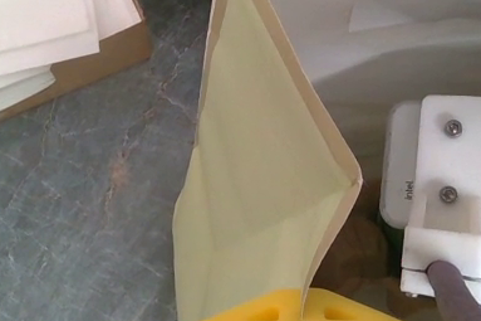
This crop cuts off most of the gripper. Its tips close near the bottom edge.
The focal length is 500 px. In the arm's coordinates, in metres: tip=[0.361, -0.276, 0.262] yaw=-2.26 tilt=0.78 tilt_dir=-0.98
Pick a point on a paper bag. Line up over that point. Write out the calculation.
Paper bag: pixel (263, 166)
Where the gripper would land: (204, 289)
Gap right in the picture ≈ -0.005 m (as if seen from straight overhead; perspective puts the point's pixel right of the landing spot)
Gap up in the picture ≈ 0.031 m
Picture right, in the arm's axes = (cos(yaw), sin(yaw)) = (cos(-2.26), sin(-2.26)) = (-0.636, -0.772)
Picture up, in the arm's axes = (-sin(yaw), cos(yaw)) = (0.772, -0.636)
Move = gap right × picture right + gap up × picture up = -0.005 × (-0.636, -0.772) + 0.031 × (0.772, -0.636) = (0.027, -0.016) m
Target = tip + move = (0.361, -0.276) + (0.027, -0.016) = (0.388, -0.292) m
Distance to move = √(0.027² + (-0.016)²) = 0.031 m
Lined up before moving (within 0.02 m)? 0.031 ≥ 0.02, so no
